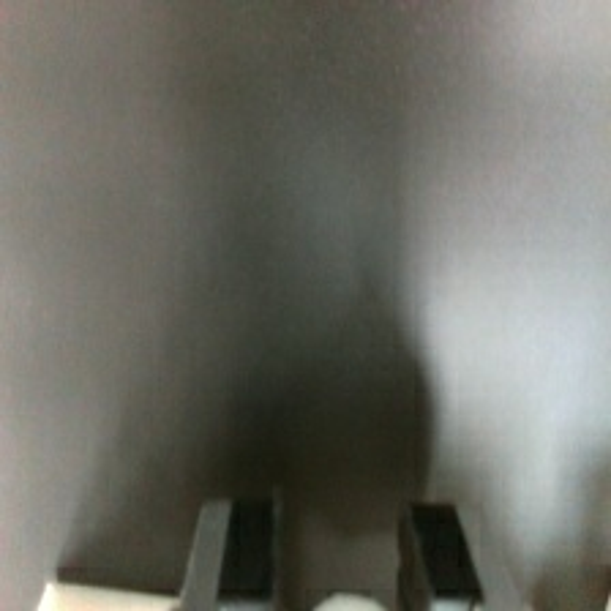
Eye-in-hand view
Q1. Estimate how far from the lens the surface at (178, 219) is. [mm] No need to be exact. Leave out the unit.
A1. 74

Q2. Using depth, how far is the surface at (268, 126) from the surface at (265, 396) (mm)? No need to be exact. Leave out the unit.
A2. 29

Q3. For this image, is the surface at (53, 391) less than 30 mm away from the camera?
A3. No

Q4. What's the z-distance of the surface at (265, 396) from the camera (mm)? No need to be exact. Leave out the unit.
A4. 83

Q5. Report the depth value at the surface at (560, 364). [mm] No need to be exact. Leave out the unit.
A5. 83

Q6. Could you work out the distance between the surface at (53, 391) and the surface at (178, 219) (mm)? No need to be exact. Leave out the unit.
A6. 32

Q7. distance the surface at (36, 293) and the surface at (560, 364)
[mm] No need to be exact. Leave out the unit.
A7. 97

